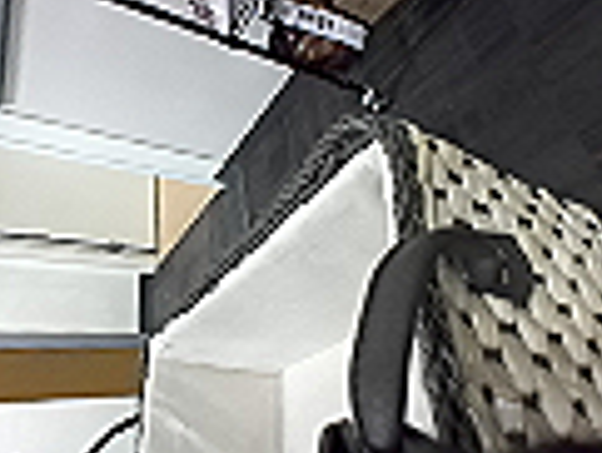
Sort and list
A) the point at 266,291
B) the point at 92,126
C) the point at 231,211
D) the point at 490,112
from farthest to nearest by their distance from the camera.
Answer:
the point at 231,211, the point at 92,126, the point at 490,112, the point at 266,291

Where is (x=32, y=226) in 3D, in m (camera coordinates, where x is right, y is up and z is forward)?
(-1.914, -0.001, 3.066)

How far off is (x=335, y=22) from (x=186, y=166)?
4.345 feet

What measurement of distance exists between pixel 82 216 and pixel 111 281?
548 millimetres

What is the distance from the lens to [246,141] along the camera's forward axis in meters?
2.26

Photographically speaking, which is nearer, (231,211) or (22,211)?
(231,211)

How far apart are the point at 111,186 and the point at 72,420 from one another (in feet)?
5.67

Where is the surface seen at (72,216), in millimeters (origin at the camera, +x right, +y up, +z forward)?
(-1717, 74, 3237)

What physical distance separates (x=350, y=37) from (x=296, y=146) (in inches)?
29.38

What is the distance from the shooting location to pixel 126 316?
3.40m

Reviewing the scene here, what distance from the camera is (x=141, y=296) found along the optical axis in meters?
3.64

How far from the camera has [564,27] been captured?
1011 mm

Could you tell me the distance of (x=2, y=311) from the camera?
2907mm

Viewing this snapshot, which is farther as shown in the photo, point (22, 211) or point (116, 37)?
point (22, 211)

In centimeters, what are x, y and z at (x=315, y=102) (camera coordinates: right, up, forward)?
(6.4, 53.2, 186.7)

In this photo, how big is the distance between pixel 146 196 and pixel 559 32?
321.4cm

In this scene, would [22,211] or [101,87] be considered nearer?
[101,87]

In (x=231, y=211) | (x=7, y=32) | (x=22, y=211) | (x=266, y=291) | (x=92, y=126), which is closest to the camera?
(x=266, y=291)

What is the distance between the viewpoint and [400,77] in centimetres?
145.2

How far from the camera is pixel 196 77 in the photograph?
182.4cm

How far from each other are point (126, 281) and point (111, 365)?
6.704 ft

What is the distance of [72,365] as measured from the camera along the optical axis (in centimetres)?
148.0

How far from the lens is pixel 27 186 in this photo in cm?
308.1
